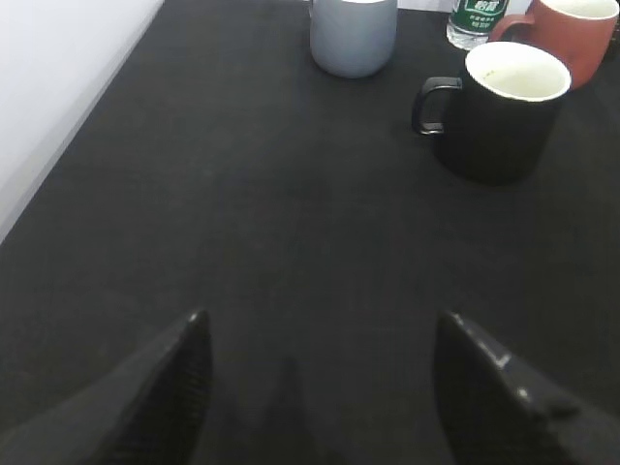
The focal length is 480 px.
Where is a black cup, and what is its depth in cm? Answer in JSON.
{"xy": [500, 113], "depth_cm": 36.5}
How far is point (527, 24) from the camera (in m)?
0.472
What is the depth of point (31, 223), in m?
0.353
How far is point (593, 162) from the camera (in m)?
0.427
